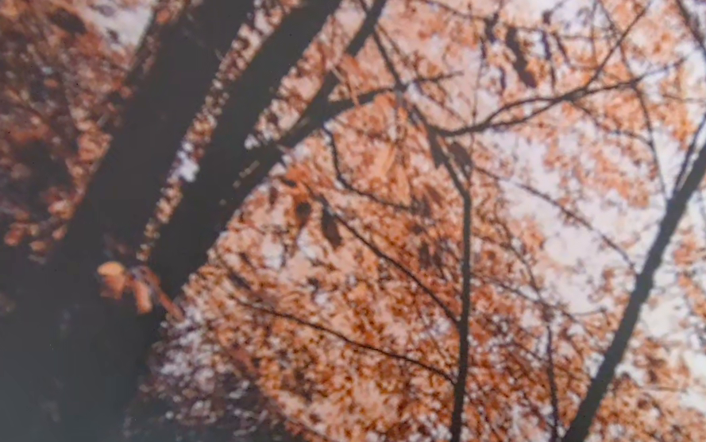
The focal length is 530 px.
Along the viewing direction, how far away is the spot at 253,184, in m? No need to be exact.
Looks like 0.10 metres.

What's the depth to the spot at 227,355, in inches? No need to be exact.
I'd say 4 inches.

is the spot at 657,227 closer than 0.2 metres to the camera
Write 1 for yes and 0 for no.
1

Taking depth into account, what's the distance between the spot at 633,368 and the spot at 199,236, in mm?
About 79 millimetres.

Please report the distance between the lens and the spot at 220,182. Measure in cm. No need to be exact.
Somewhere near 10 centimetres.

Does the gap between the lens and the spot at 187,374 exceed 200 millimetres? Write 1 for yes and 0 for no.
0

